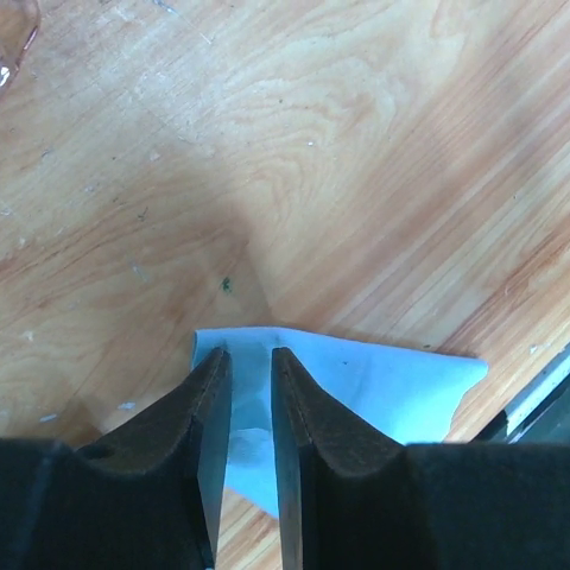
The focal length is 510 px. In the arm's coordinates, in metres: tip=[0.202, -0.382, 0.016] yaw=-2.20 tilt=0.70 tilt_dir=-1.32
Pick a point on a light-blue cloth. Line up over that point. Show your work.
Light-blue cloth: at (401, 386)
Spot straight below the gripper: (239, 347)
Error right in the image: about 0.069 m
Error up in the image: about -0.032 m
Image right, in the arm's axes = (cos(yaw), sin(yaw)) = (cos(-2.20), sin(-2.20)) = (-0.589, -0.808)
Image up, in the arm's axes = (-sin(yaw), cos(yaw)) = (0.808, -0.589)
Move = error right * image right + error up * image up = 0.069 * (-0.589, -0.808) + (-0.032) * (0.808, -0.589) = (-0.066, -0.037) m
New position = tip + move = (0.202, -0.382) + (-0.066, -0.037) = (0.136, -0.419) m
Distance to move = sqrt((-0.066)^2 + (-0.037)^2) = 0.076 m
Lined up to begin with (within 0.02 m)? 0.076 >= 0.02, so no
